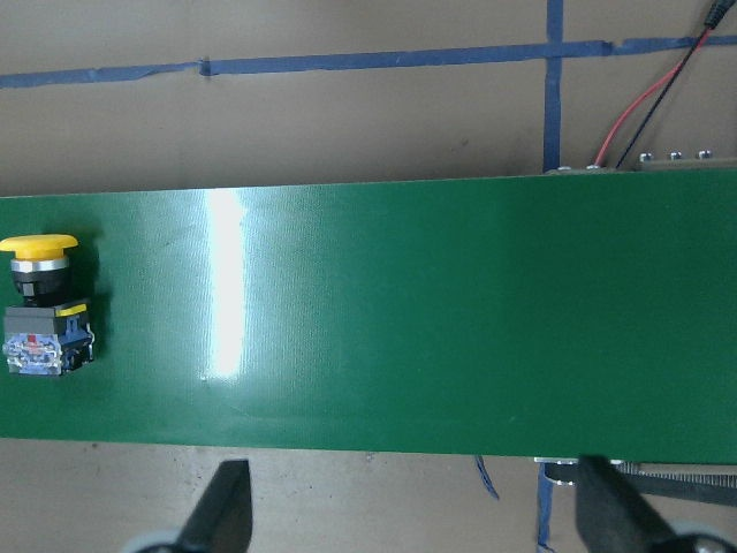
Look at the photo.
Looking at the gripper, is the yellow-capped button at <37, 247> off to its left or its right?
Left
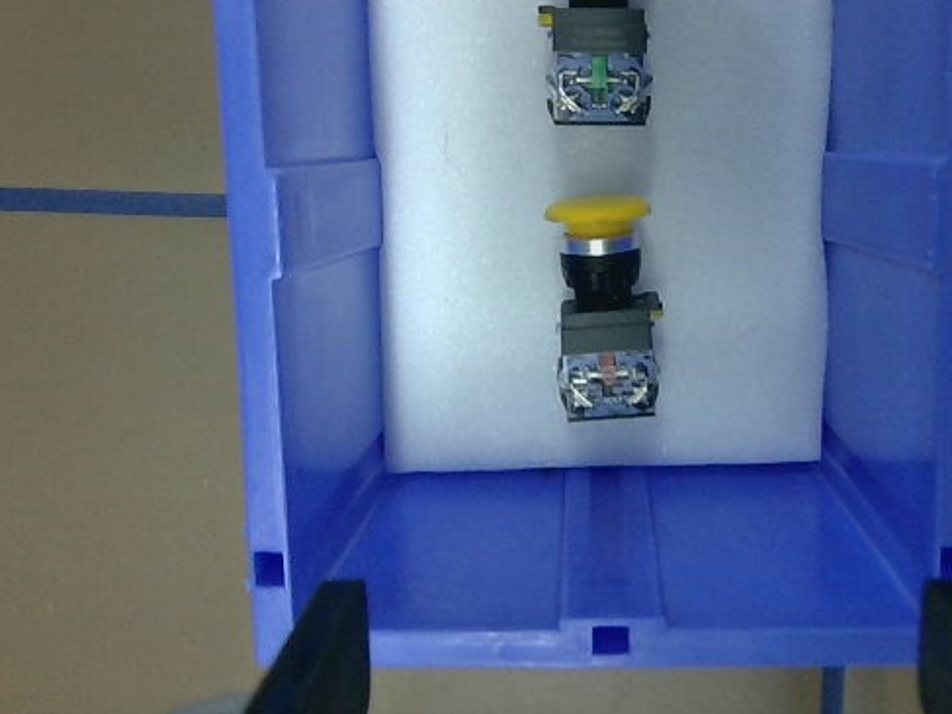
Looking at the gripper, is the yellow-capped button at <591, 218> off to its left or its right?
Left
